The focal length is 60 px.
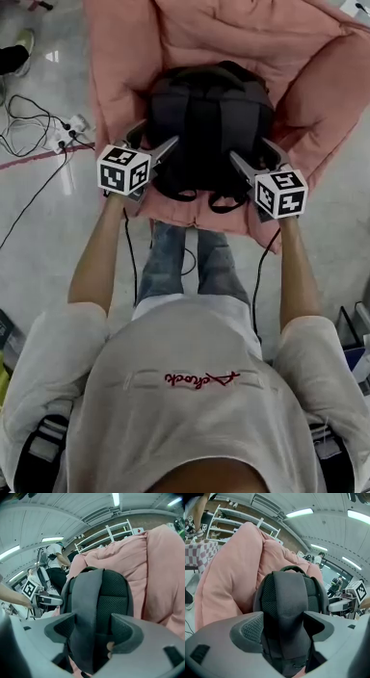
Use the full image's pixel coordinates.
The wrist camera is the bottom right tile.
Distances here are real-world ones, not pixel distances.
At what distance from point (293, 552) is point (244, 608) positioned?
0.416m

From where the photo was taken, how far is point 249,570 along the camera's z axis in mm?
175

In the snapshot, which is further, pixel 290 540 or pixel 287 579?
pixel 290 540

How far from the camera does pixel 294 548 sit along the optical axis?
3.754 metres

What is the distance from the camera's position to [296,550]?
3.997 m

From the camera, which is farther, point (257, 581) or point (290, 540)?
point (290, 540)

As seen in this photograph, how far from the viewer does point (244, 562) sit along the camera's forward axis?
152 mm

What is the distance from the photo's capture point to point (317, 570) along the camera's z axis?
0.398m

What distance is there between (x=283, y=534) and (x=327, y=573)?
438.4 centimetres

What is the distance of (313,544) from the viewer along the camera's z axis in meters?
2.942

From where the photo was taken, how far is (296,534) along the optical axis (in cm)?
295.0

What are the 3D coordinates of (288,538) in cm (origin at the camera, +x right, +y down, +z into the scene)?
(67.9, -322.2, 304.5)

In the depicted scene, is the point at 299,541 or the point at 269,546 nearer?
the point at 269,546

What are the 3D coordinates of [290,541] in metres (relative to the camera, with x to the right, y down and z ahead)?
(0.885, -3.132, 3.291)

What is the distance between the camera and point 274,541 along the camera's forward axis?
247 millimetres

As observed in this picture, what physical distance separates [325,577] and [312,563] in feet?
15.708

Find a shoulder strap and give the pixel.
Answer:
(289, 602)

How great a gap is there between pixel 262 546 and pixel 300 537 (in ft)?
15.485
